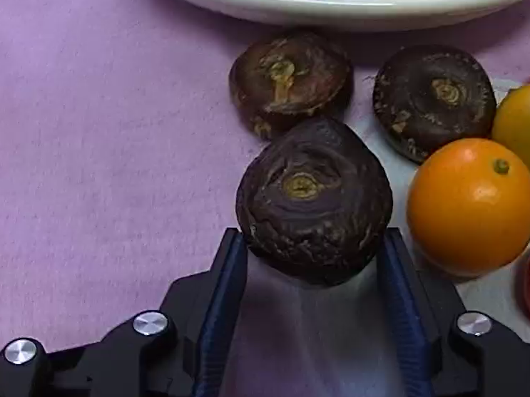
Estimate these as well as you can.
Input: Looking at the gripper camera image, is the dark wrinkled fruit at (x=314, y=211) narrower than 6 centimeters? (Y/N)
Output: Y
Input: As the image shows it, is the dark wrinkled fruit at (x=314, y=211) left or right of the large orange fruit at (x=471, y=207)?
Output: left
